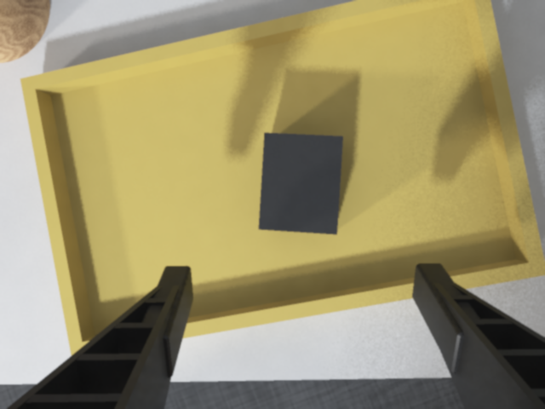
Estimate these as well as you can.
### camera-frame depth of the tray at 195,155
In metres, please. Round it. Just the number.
0.18

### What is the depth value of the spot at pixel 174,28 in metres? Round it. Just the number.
0.18

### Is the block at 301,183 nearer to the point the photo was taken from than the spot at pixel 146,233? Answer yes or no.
Yes

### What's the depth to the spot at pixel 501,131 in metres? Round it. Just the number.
0.16

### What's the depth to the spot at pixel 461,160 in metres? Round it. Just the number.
0.17

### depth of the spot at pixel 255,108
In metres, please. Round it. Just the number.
0.18

